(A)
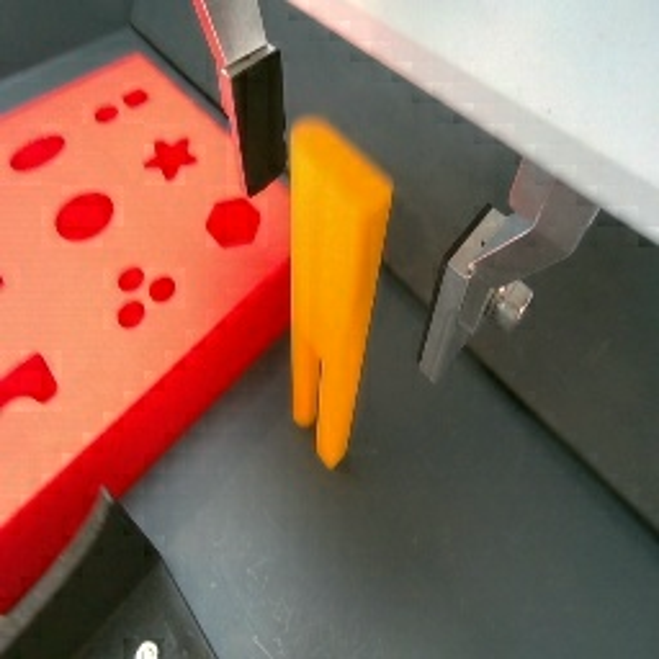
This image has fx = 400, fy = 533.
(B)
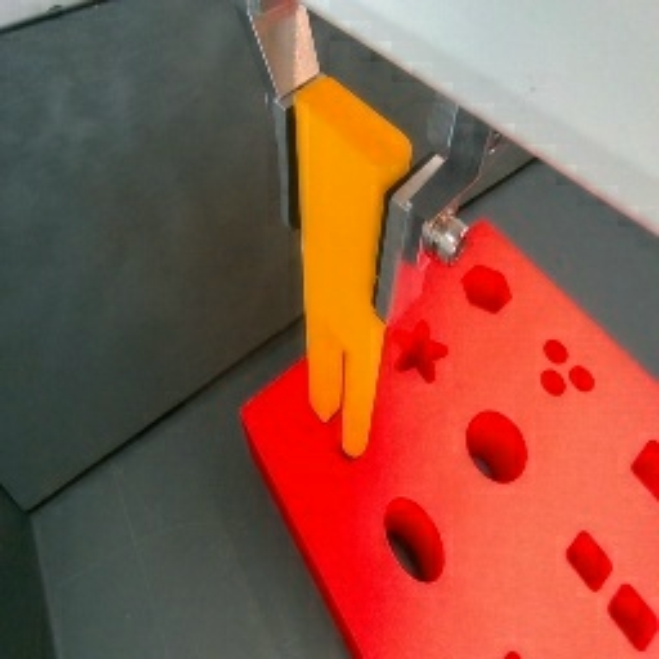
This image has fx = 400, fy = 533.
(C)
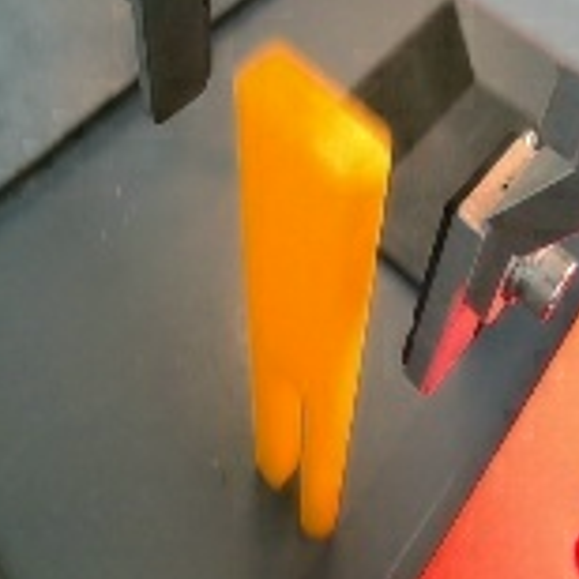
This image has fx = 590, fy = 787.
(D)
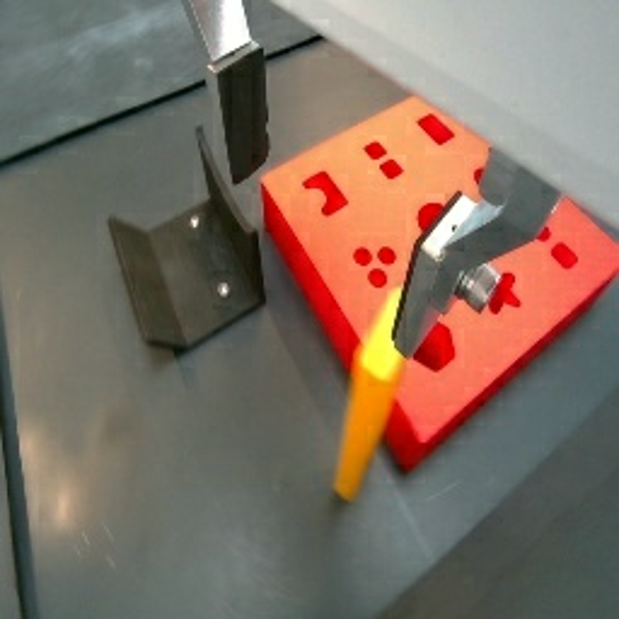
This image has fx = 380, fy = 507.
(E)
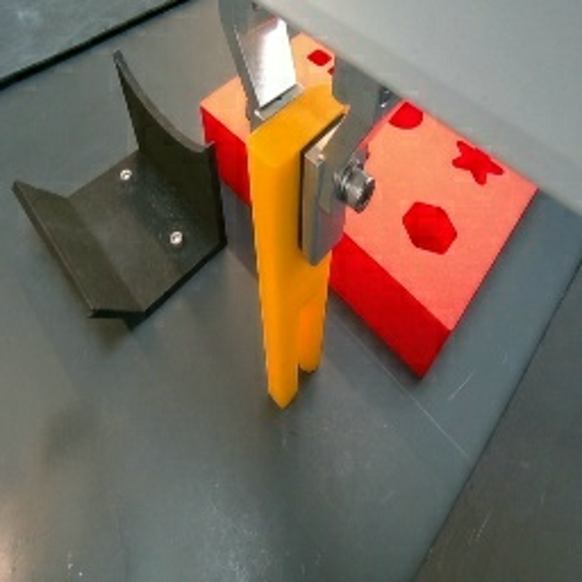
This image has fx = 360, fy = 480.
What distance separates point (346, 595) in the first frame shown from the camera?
20.9 centimeters

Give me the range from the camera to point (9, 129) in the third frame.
31.8 centimeters

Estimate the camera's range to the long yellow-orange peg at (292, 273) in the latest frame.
16.2 centimeters

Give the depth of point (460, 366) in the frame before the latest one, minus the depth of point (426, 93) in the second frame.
-10.4 centimeters

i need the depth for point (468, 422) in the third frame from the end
26.5 centimeters

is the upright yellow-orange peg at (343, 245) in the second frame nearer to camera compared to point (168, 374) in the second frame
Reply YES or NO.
YES

